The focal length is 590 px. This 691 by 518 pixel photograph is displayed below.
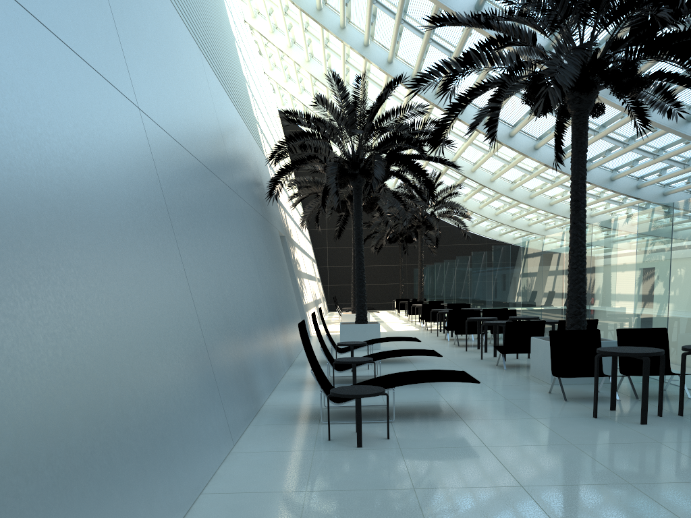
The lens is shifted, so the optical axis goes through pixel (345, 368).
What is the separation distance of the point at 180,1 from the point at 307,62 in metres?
17.8

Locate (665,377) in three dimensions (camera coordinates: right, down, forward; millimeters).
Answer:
(4828, 135, 8890)

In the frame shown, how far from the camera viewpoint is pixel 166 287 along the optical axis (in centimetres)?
489

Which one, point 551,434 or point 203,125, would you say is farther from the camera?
point 203,125

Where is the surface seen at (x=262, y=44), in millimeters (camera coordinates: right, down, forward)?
(-3972, -15429, 28040)

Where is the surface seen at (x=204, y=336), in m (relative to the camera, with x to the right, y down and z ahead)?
(-1.37, -0.31, 5.73)

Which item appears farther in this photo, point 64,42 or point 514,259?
point 514,259

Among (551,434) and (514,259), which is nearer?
(551,434)

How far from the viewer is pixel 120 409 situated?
343cm

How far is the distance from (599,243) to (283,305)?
6624 mm

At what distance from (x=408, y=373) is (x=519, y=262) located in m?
10.1

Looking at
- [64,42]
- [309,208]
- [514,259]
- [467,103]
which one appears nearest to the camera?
[64,42]

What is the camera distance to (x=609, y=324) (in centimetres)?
1072

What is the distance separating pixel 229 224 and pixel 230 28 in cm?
1172

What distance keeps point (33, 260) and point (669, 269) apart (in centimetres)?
861

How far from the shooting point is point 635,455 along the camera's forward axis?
17.0 feet

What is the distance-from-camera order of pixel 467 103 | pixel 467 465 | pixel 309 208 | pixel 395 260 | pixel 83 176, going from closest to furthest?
pixel 83 176 → pixel 467 465 → pixel 467 103 → pixel 309 208 → pixel 395 260

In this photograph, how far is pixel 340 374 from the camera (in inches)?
414

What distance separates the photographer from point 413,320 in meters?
27.2

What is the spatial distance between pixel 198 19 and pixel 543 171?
15047 millimetres

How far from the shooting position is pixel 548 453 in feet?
17.4

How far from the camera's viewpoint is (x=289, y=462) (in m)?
5.24

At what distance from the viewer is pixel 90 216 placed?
3.68m
